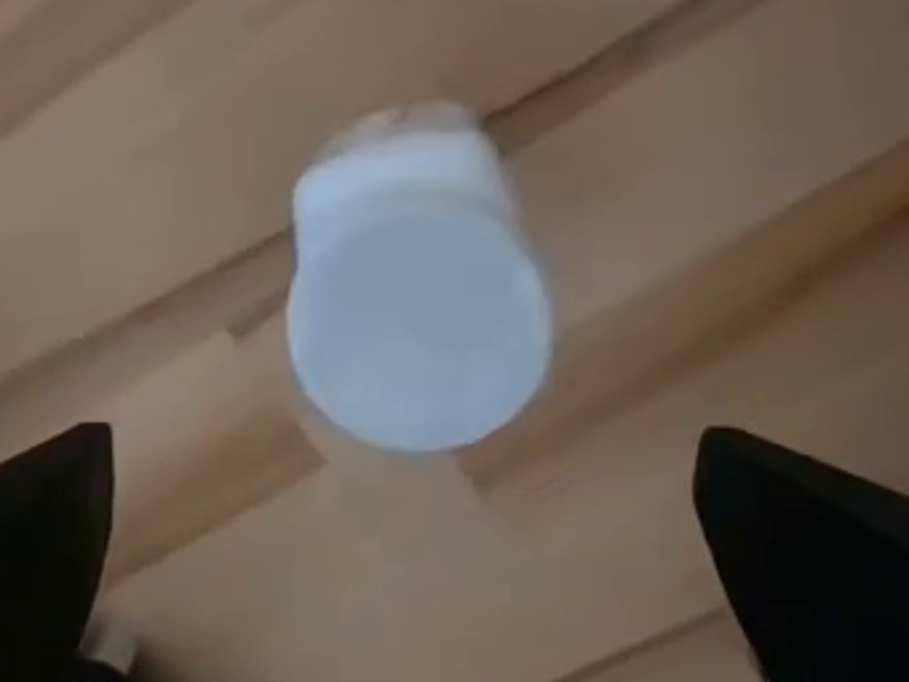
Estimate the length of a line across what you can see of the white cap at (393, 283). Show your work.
Real size ~ 3.5 cm
Endpoints: (290, 301), (533, 261)
Apparent size = sqrt((533 - 290)**2 + (301 - 261)**2) = 246 px
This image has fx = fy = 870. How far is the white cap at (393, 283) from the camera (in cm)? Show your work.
Depth = focal length * real size / apparent size = 870 * 3.5 / 246 = 12.4 cm
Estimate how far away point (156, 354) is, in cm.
22.1
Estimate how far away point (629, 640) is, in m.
0.240
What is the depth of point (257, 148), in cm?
20.1
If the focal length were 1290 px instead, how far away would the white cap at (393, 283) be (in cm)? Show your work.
Depth = focal length * real size / apparent size = 1290 * 3.5 / 246 = 18.4 cm
